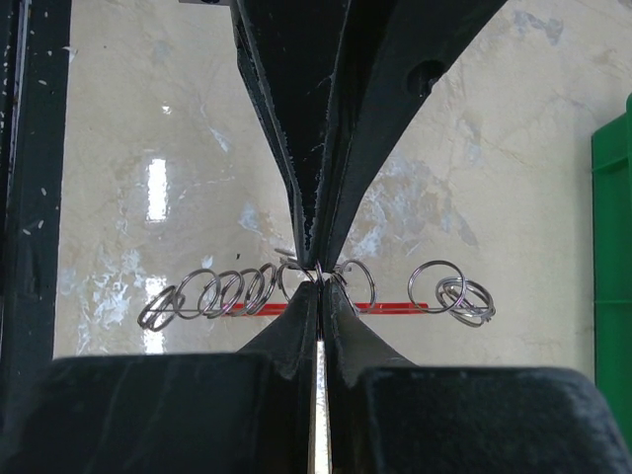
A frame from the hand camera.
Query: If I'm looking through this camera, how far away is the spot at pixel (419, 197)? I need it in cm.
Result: 34.1 centimetres
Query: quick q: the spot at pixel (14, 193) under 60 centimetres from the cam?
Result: Yes
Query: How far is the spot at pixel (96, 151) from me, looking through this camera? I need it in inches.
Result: 11.9 inches
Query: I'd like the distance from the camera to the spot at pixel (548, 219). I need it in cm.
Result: 36.0 centimetres
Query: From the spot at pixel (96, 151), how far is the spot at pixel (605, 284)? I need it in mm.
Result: 443 millimetres
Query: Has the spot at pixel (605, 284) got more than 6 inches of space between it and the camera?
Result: Yes
